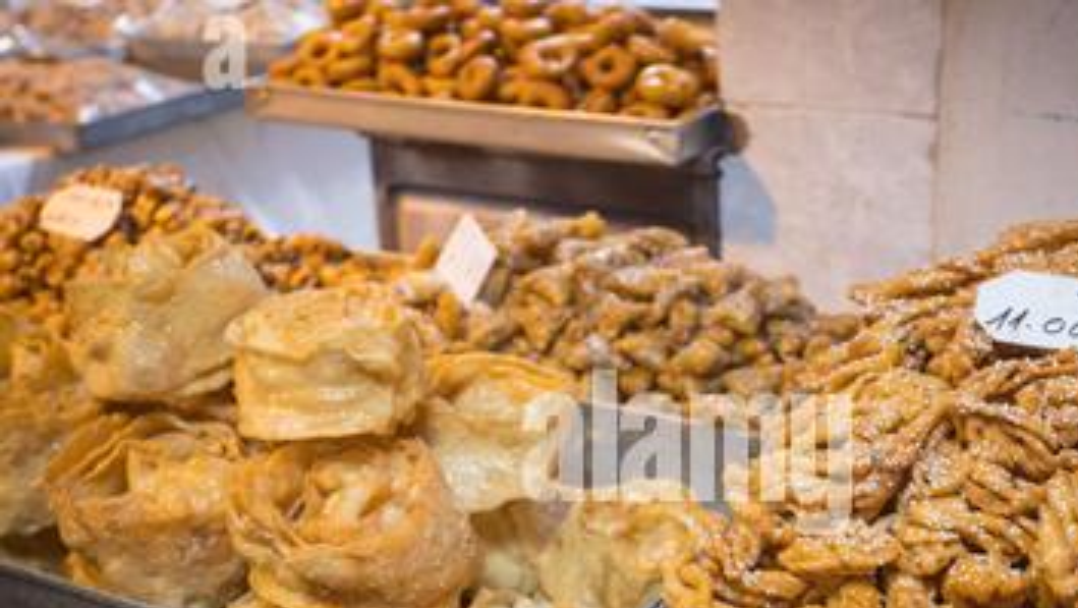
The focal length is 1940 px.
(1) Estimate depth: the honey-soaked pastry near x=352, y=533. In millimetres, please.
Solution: About 872 mm.
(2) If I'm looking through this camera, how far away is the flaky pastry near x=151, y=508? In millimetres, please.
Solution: About 930 mm.
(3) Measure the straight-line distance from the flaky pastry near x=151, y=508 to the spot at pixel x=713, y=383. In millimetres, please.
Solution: About 320 mm.
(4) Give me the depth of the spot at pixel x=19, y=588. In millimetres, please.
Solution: About 973 mm.
